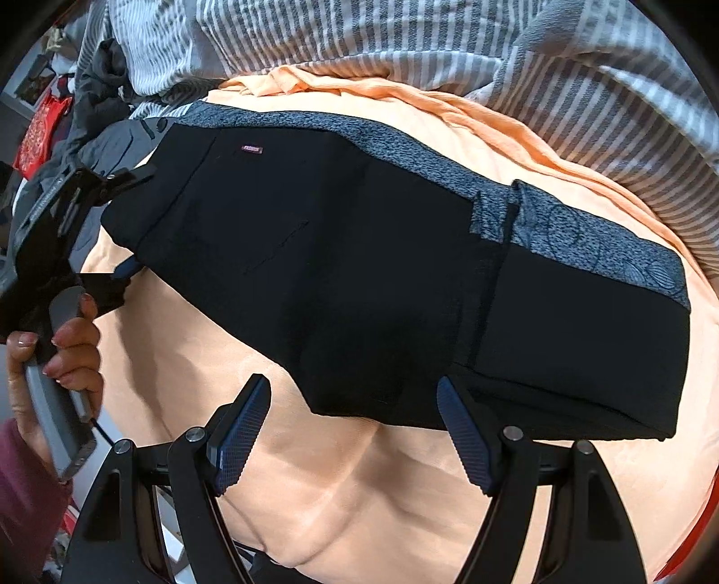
The peach cloth at <341, 489> is at a depth of 169 millimeters.
The black pants at <341, 279> appears at a camera distance of 183 millimeters.
The z-distance from the camera to the spot at pixel <387, 479> is 164 millimeters.
The distance between the lens and the spot at pixel <370, 444> is 173 millimeters.
